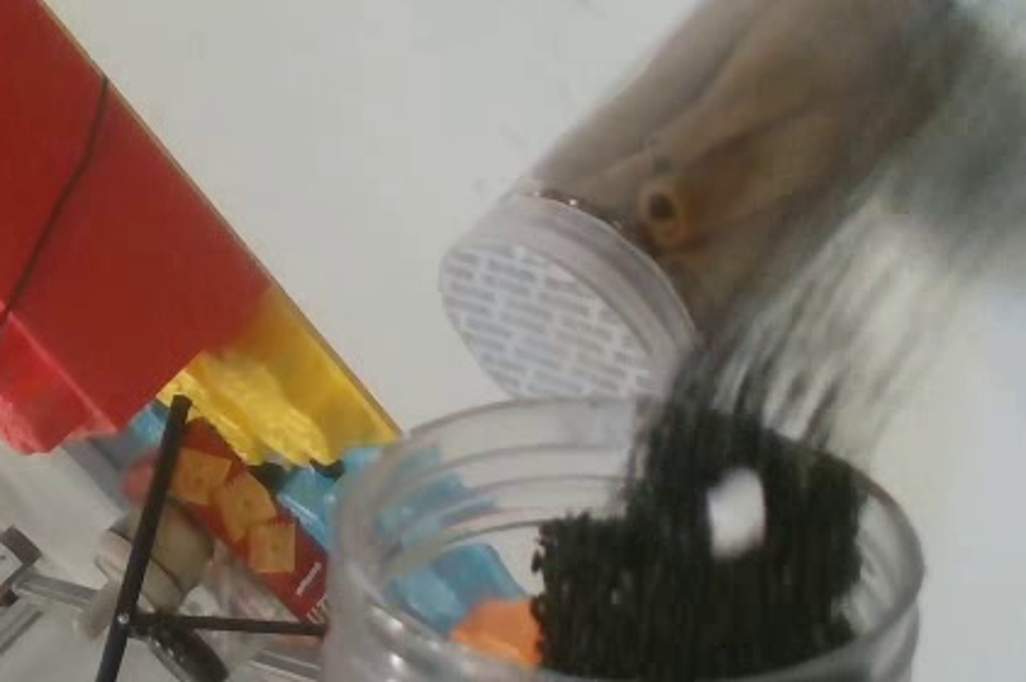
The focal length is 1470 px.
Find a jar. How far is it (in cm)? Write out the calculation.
Pixel: (683, 198)
Edges: (624, 88), (794, 259)
Size in the image = √((794 - 624)² + (259 - 88)²) = 241 px
Physical size ≈ 5.5 cm
Distance from the camera = focal length × physical size / size in the image = 1470 × 5.5 / 241 = 33.5 cm
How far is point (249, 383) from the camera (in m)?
1.026
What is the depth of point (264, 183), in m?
0.651
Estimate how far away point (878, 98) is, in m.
0.334
